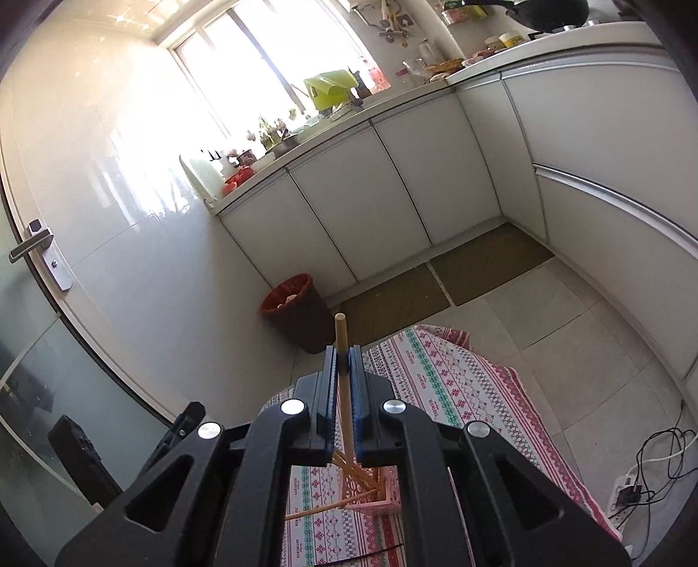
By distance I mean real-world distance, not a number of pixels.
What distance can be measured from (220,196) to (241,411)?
3.064 ft

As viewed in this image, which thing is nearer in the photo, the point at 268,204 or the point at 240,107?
the point at 268,204

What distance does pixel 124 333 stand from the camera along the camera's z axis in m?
0.49

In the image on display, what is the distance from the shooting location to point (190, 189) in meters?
0.97

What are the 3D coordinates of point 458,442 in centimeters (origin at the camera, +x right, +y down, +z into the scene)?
(3.4, 4.6, 6.6)

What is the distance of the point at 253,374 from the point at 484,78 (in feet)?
4.21

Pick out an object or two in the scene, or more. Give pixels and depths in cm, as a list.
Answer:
- pink basket (384,502): 25.0 cm

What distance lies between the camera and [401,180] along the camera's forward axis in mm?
1023

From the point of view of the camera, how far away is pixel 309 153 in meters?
0.96

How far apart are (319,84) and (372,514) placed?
4.939 ft

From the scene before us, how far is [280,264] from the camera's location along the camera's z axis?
1.23m

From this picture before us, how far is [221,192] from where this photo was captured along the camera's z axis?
1.13m

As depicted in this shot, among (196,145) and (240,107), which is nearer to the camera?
(196,145)

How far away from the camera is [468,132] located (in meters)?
0.89

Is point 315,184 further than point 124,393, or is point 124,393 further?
point 315,184

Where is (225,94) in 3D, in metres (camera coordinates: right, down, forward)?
(-0.780, -1.271, 1.289)

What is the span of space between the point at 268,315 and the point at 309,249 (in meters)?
0.34

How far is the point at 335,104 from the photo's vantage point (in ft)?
3.77
